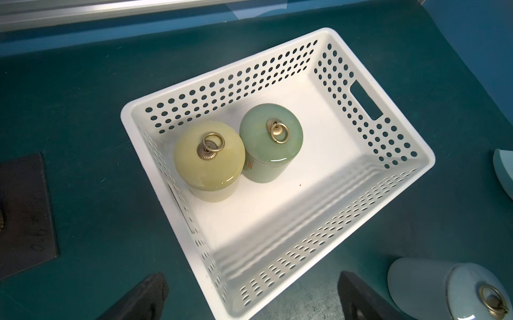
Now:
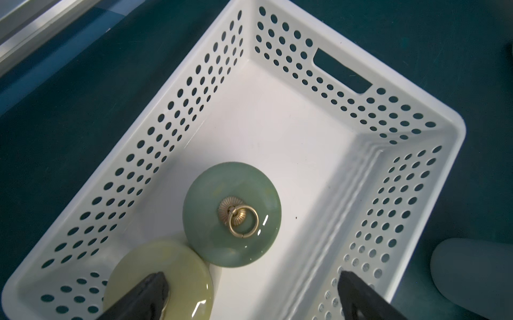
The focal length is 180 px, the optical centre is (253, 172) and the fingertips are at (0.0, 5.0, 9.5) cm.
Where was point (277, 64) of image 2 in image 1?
[324, 84]
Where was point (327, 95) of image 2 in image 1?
[351, 116]
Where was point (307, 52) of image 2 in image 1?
[348, 80]
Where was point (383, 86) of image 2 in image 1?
[389, 117]
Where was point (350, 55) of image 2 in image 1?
[374, 90]
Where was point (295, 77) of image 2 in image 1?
[334, 97]
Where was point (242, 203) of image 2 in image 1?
[282, 123]
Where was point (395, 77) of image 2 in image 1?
[398, 113]
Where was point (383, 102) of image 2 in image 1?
[387, 129]
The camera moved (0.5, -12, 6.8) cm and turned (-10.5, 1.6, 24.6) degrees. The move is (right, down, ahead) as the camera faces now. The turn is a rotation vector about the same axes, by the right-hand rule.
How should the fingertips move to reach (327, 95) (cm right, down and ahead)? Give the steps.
In image 1: (351, 116)
Lens distortion: small
Corrected for the turn = (351, 116) rotated by (10.5, -1.6, -24.6) degrees = (312, 40)
Parallax in y = 40 - 95 = -55 px
Pixels from centre = 40 - 172 = -132 px
Depth = (focal length * move down - pixels from centre * move ahead) / parallax = (180 * (-12) - (-132) * 6.8) / (-55) = (-2160 - (-897.6)) / (-55) = -1262.4 / (-55) = 23.0 cm
Right of the camera ≈ 9.5 cm
Down from the camera ≈ -9.3 cm
Offset = (right, down, depth) - fingertips = (9.5, -9.3, 23.0) - (0.0, 5.0, 9.5) = (9.5, -14.3, 13.5) cm
Would the fingertips close on that exact spot? no
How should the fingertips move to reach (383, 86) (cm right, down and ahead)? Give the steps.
In image 1: (389, 117)
Lens distortion: small
Corrected for the turn = (389, 117) rotated by (10.5, -1.6, -24.6) degrees = (350, 23)
Parallax in y = 23 - 86 = -63 px
Pixels from centre = 23 - 172 = -149 px
Depth = (focal length * move down - pixels from centre * move ahead) / parallax = (180 * (-12) - (-149) * 6.8) / (-63) = (-2160 - (-1013.2)) / (-63) = -1146.8 / (-63) = 18.2 cm
Right of the camera ≈ 13.2 cm
Down from the camera ≈ -8.3 cm
Offset = (right, down, depth) - fingertips = (13.2, -8.3, 18.2) - (0.0, 5.0, 9.5) = (13.2, -13.3, 8.7) cm
Would the fingertips close on that exact spot? no
